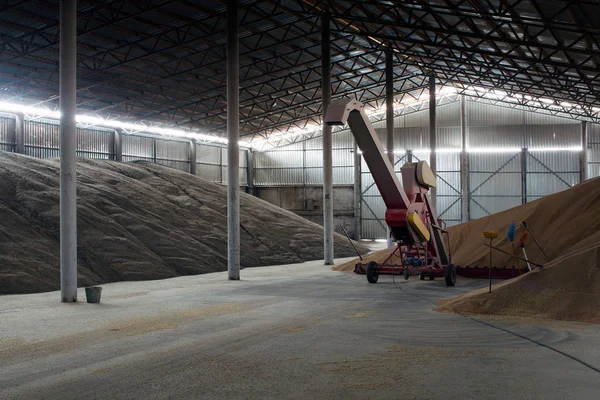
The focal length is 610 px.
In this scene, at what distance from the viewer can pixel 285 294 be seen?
15.5 metres

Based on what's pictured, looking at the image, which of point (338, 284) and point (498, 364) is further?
point (338, 284)

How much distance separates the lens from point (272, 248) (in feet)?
91.0

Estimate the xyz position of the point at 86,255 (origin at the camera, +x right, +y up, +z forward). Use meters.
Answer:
(-6.59, -1.71, 18.77)

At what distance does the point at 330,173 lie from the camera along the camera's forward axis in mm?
26078

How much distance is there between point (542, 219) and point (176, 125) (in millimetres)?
28474

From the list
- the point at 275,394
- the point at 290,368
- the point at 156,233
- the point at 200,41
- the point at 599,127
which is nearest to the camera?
the point at 275,394

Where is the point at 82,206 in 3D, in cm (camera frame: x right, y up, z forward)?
(-764, -23, 2134)

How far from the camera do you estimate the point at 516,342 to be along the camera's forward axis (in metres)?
8.64

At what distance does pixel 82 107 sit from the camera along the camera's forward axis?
35.7 metres

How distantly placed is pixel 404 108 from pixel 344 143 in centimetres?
536

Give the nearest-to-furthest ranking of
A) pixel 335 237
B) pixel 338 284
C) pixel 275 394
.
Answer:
pixel 275 394 → pixel 338 284 → pixel 335 237

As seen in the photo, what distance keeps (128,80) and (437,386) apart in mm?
28391

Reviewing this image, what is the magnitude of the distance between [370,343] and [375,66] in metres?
27.0

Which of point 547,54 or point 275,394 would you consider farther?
point 547,54

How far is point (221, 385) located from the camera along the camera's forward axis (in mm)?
6633

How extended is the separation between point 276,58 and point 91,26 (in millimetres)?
9593

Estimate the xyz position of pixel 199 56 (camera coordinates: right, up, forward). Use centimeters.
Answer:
(-493, 704, 2981)

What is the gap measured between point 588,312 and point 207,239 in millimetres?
16940

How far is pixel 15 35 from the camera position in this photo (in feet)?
80.8

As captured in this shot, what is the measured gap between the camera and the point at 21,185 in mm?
20891

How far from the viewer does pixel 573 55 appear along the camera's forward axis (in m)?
24.5

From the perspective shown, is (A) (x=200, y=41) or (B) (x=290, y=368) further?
(A) (x=200, y=41)
